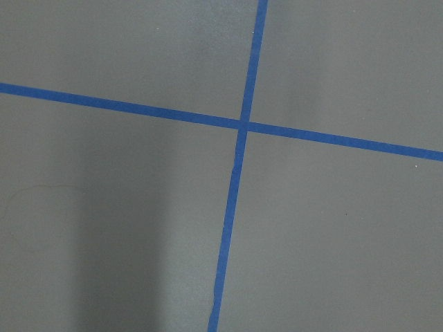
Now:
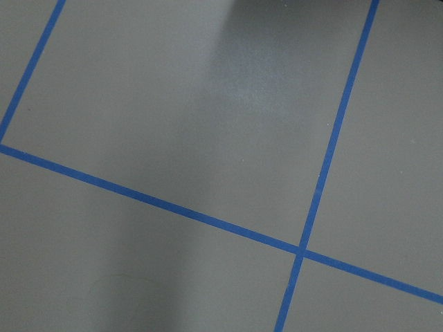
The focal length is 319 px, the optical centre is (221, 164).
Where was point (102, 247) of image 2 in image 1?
[10, 156]
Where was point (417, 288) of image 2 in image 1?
[383, 146]
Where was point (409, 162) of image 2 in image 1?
out of view
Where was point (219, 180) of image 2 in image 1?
[133, 56]
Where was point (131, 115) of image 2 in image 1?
out of view
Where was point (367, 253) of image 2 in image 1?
[322, 115]
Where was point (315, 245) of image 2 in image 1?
[257, 114]
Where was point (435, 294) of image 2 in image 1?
[406, 150]
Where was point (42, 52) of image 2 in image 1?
out of view
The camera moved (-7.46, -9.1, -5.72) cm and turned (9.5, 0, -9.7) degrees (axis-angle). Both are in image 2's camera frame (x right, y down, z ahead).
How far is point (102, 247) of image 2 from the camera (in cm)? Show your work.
Match in image 1: (10, 156)
Lens distortion: small
With the camera's turn undone = (10, 156) rotated by (-9.5, 0, 9.7) degrees = (10, 173)
Shift in x = 10 - 102 = -92 px
Pixels from centre = 10 - 221 = -211 px
Depth = (focal length · move right - pixels from centre · move ahead) / shift = (319 · (-7.46) - (-211) · (-5.72)) / (-92) = (-2379.74 - 1206.92) / (-92) = -3586.66 / (-92) = 39.0 cm
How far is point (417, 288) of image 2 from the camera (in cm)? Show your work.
Match in image 1: (383, 146)
Lens distortion: small
With the camera's turn undone = (383, 146) rotated by (-9.5, 0, 9.7) degrees = (381, 227)
Shift in y = 227 - 288 = -61 px
Pixels from centre = 227 - 164 = 63 px
Depth = (focal length · move down - pixels from centre · move ahead) / shift = (319 · (-9.1) - 63 · (-5.72)) / (-61) = (-2902.9 - (-360.36)) / (-61) = -2542.54 / (-61) = 41.7 cm
